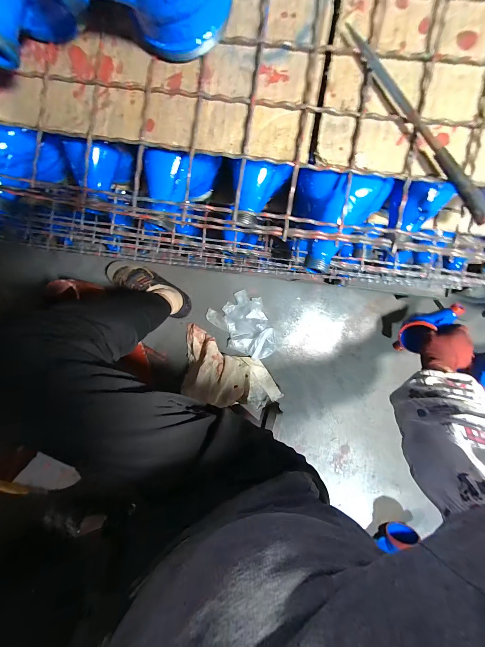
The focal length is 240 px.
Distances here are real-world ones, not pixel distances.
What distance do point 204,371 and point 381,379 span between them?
0.488 m

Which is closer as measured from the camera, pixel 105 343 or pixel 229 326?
pixel 105 343

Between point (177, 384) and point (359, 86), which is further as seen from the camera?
point (177, 384)

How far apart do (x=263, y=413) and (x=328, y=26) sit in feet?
2.227

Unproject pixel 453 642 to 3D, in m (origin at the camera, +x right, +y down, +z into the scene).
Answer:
(0.099, 0.150, 0.113)

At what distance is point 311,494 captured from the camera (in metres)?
0.290

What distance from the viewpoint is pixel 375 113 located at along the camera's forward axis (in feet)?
0.614

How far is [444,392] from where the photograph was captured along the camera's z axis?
37.2 centimetres

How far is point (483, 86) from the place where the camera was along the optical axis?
0.590ft

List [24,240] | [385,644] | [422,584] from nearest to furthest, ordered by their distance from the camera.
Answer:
[385,644]
[422,584]
[24,240]

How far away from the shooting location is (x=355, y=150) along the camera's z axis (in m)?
0.191

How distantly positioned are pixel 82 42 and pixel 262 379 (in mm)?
621

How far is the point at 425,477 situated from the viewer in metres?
0.267

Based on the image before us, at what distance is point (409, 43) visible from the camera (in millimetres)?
183

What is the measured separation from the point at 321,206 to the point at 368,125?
0.064 metres

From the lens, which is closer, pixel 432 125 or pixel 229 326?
pixel 432 125

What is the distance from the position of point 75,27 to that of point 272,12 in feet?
0.520

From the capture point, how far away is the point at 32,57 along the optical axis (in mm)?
200

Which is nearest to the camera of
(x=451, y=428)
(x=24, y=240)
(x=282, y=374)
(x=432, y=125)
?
(x=432, y=125)

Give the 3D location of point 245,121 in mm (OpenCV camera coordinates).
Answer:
(2, -163, 194)

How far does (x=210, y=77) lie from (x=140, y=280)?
1.591ft

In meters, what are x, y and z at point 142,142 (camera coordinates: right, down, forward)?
(-0.083, -0.150, 0.199)

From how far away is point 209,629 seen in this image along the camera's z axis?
13.5 cm
